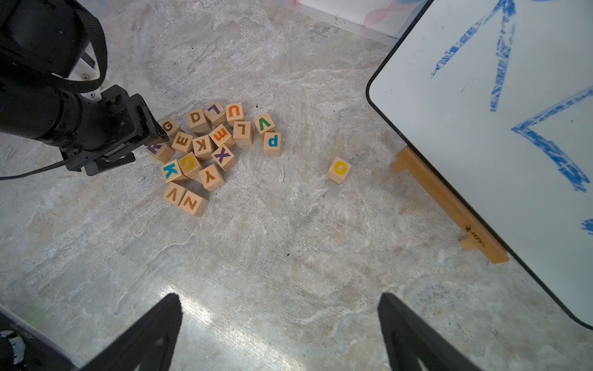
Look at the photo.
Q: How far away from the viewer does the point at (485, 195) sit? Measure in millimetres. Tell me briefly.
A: In this image, the depth of the point at (485, 195) is roughly 281 millimetres.
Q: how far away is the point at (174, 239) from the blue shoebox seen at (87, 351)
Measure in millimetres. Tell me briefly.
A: I'd need a view that shows the blue shoebox, and this one doesn't.
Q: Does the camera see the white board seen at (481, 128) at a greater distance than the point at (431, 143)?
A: No.
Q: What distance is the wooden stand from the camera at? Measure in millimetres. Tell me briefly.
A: In this image, the depth of the wooden stand is roughly 300 millimetres.
